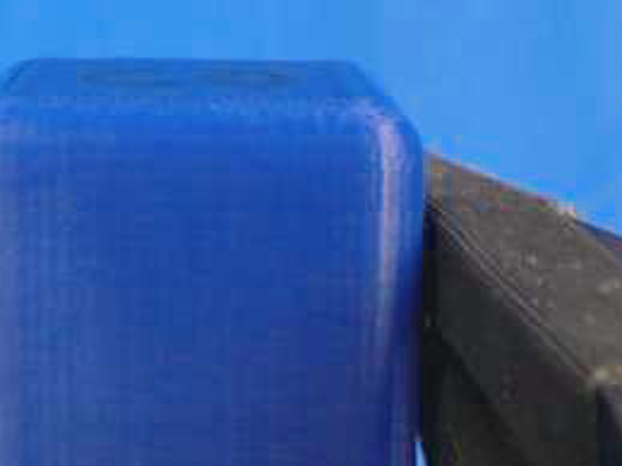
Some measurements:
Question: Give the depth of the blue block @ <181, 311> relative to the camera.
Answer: approximately 13.3 cm

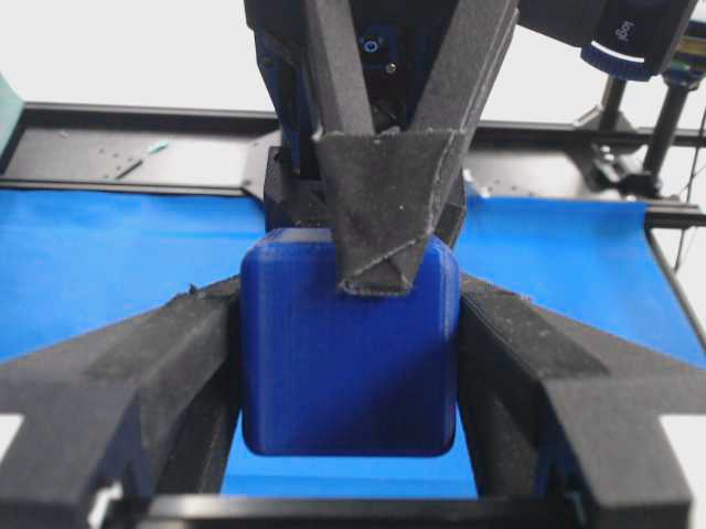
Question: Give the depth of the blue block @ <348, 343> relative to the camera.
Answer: approximately 14.1 cm

